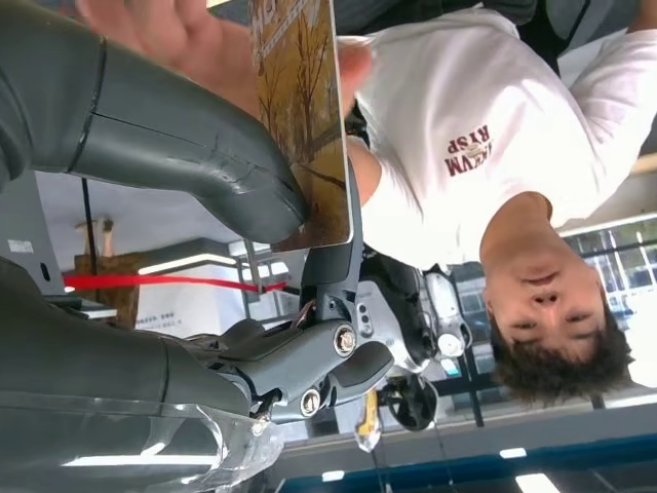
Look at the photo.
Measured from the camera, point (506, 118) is 727 millimetres away.
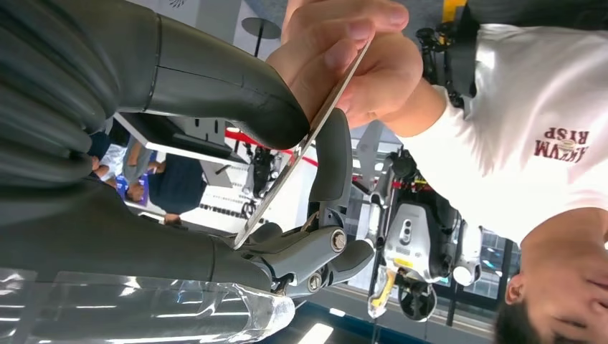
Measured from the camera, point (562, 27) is 656 millimetres away.
